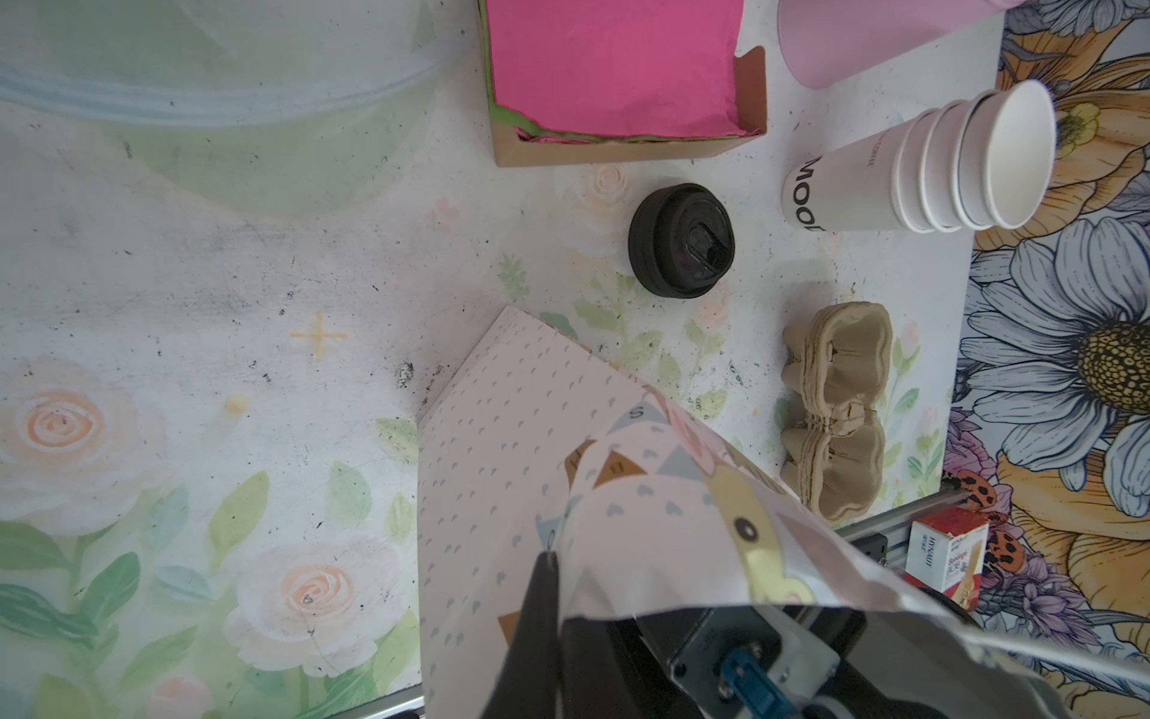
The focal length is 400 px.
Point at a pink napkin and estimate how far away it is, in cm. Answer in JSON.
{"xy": [613, 68], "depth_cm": 28.0}
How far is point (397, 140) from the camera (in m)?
0.271
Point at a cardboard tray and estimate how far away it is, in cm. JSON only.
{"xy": [517, 153], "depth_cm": 27.1}
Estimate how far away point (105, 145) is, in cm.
21.8
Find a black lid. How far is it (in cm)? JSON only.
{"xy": [680, 243], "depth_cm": 32.5}
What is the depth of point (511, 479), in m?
0.161
